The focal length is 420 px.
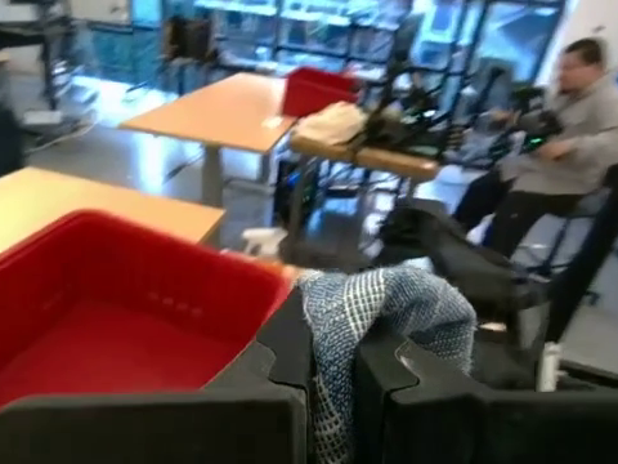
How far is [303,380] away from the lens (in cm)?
6.2

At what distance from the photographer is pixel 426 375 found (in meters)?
0.063

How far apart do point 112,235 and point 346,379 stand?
789 mm

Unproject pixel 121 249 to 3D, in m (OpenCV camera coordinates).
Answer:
(-0.361, 0.034, 0.778)

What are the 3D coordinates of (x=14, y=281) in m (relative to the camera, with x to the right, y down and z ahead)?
(-0.477, 0.080, 0.639)

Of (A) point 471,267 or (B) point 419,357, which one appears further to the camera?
(A) point 471,267

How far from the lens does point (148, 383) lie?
703 millimetres

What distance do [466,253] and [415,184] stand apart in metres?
1.702

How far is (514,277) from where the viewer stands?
0.401 meters

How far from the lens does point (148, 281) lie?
2.621 ft

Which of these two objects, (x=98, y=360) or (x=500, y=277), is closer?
(x=500, y=277)

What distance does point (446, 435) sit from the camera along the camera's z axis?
0.042m

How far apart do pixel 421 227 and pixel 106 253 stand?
599mm

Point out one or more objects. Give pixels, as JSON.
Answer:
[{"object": "seated person", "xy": [567, 123]}]

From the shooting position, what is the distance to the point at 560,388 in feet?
2.904

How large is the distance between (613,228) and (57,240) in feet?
3.090

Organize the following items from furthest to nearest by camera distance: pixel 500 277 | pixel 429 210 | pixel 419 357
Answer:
pixel 429 210 > pixel 500 277 > pixel 419 357

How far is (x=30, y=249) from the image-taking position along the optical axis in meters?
0.657
